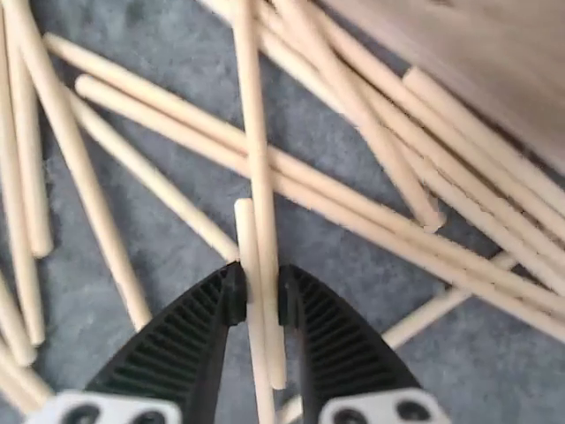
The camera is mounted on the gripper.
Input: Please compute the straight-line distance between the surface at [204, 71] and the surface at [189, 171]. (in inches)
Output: They're about 1.2 in apart.
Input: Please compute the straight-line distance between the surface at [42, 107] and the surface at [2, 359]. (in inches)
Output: They're about 3.2 in apart.
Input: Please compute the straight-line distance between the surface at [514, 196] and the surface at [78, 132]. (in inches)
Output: They're about 5.2 in apart.
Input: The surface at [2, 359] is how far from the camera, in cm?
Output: The surface at [2, 359] sits about 12.7 cm away.
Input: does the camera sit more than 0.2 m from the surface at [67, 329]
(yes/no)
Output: no
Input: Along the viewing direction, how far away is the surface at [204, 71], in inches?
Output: Somewhere near 4.5 in.
